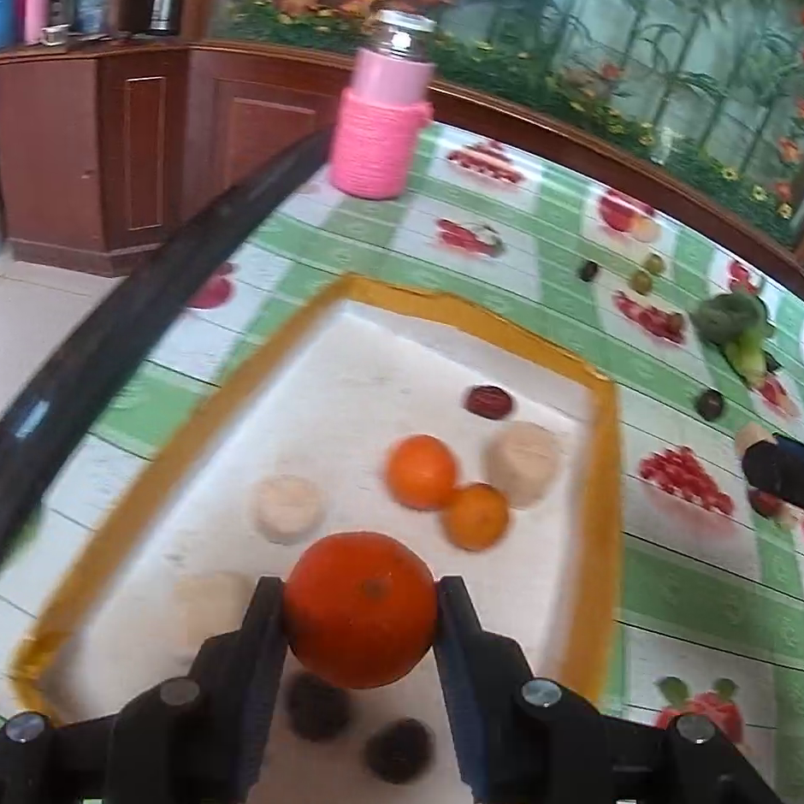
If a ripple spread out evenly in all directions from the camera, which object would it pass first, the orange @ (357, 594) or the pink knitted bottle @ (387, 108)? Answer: The orange
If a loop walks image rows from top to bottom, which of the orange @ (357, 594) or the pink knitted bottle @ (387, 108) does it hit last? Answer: The orange
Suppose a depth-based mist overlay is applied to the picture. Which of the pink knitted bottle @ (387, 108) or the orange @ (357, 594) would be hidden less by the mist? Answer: The orange
